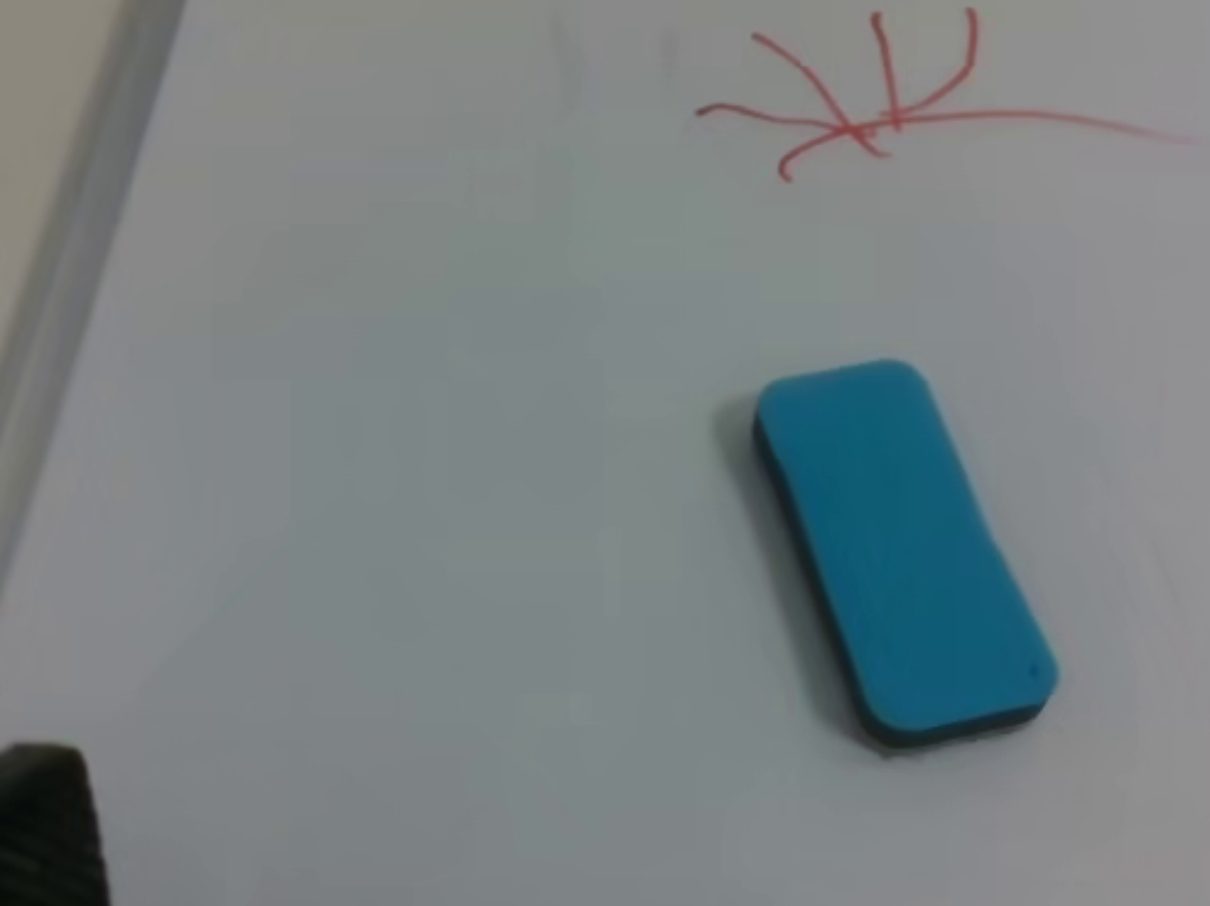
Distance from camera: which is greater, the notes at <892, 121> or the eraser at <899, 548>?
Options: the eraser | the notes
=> the notes
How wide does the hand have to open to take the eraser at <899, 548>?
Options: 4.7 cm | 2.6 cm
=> 4.7 cm
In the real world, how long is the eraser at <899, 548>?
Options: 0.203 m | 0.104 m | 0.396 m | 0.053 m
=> 0.104 m
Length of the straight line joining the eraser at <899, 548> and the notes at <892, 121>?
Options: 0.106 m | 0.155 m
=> 0.155 m
